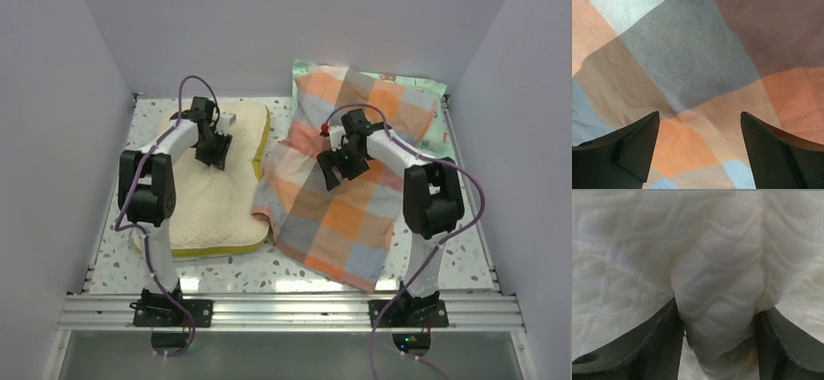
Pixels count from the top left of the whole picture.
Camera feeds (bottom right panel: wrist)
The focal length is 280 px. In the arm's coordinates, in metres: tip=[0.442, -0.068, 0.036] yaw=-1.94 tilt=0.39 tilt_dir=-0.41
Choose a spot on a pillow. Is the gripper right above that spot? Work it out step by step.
Pillow: pixel (721, 293)
Spot straight below the gripper: (720, 297)
Error right in the picture ≈ 0.001 m
Error up in the picture ≈ 0.021 m
Picture right, in the arm's axes = (cos(yaw), sin(yaw)) = (cos(-1.94), sin(-1.94)) = (-0.361, -0.933)
Picture up, in the arm's axes = (-sin(yaw), cos(yaw)) = (0.933, -0.361)
Move = error right × picture right + error up × picture up = 0.001 × (-0.361, -0.933) + 0.021 × (0.933, -0.361) = (0.019, -0.009) m
Target = tip + move = (0.442, -0.068) + (0.019, -0.009) = (0.461, -0.077) m
Distance to move = √(0.019² + (-0.009)²) = 0.021 m
Lined up (within 0.02 m)? 0.021 ≥ 0.02, so no
